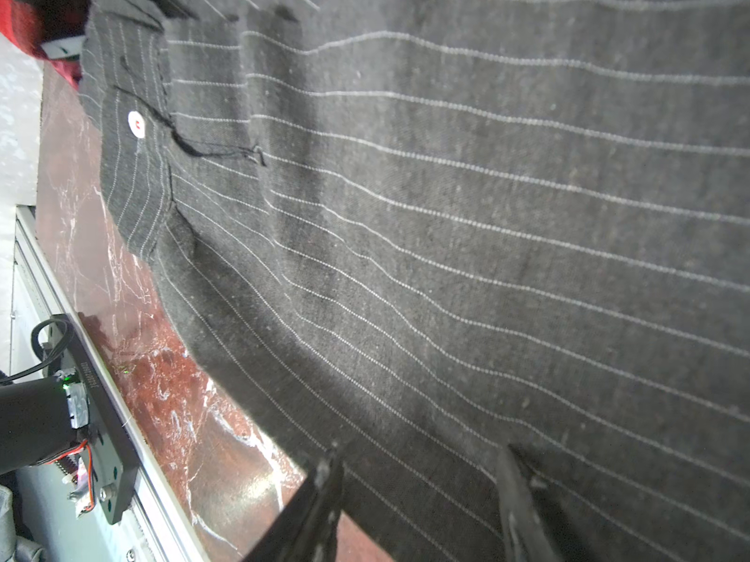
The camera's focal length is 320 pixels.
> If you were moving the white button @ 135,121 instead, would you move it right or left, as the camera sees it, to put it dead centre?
right
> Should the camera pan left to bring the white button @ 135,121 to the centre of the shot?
yes
